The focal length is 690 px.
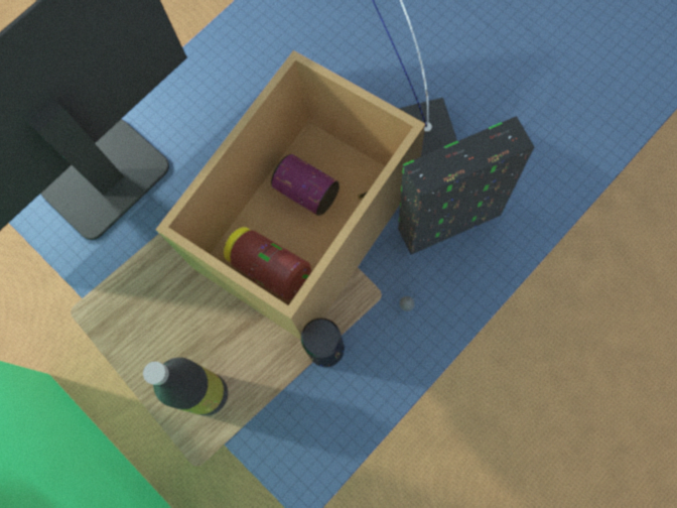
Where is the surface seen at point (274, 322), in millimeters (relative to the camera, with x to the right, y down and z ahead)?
(-116, 123, 1240)

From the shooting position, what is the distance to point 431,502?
6.035ft

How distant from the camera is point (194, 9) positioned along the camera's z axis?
233.9cm

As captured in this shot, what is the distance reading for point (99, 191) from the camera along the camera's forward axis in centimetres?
130.9

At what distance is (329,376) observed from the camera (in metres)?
1.217

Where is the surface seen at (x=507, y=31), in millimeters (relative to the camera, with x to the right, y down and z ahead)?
(344, -453, 1400)

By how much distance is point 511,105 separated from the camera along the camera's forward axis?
1.351 meters

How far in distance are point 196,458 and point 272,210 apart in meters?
0.469

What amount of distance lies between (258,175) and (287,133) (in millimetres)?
99

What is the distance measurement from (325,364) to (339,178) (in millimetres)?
363

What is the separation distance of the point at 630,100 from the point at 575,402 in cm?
90.4

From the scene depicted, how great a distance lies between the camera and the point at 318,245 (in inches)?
50.54

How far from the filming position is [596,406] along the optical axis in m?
1.888

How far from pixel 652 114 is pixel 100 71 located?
1019mm

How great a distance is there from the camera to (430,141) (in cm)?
130.5

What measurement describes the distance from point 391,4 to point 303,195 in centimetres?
48.6

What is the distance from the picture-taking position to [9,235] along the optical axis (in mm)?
2134

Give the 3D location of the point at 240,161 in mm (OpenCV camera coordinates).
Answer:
(-169, -159, 1182)
